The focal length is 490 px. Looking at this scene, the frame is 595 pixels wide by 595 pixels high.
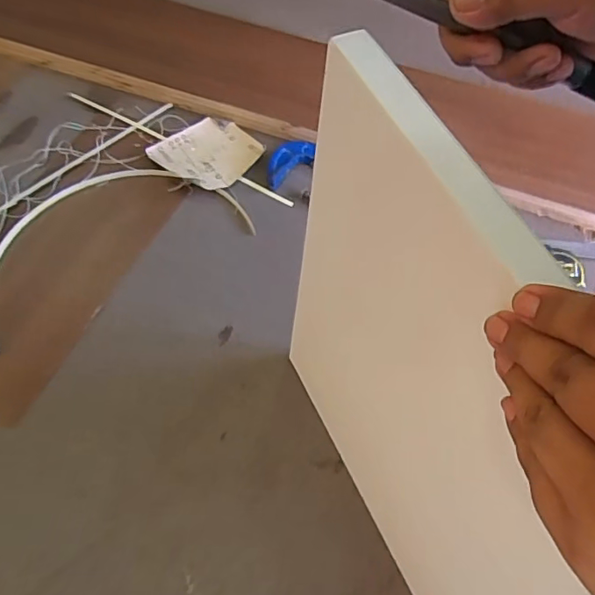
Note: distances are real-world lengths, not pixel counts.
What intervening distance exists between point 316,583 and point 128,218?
55.8 cm

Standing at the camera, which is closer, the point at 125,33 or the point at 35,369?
the point at 35,369

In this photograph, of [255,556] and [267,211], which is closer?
[255,556]

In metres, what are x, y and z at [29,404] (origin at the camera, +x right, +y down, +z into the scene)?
(-0.331, 0.133, 0.605)

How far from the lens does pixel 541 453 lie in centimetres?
15.4

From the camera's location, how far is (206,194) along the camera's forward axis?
75.6cm

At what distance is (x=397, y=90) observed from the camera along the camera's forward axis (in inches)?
9.74

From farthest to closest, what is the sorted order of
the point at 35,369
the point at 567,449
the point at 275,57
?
1. the point at 275,57
2. the point at 35,369
3. the point at 567,449

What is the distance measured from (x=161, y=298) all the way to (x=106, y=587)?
353 mm

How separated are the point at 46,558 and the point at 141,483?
0.401ft

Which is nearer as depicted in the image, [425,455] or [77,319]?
[425,455]

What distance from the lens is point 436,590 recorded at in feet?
1.408

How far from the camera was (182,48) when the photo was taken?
2.776ft

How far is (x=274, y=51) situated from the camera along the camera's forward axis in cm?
84.6

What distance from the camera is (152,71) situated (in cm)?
83.6

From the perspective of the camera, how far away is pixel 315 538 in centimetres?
53.2

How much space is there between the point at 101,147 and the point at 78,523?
1.813ft

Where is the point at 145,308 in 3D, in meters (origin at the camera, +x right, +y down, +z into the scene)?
(-0.206, 0.016, 0.668)

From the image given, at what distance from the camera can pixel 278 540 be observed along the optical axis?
527 millimetres

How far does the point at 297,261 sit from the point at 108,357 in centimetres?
29.1

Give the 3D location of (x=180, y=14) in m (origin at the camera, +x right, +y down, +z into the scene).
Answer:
(-0.204, -0.493, 0.893)

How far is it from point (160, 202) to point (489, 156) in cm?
51.4

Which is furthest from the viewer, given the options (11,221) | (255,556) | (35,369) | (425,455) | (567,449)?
(11,221)
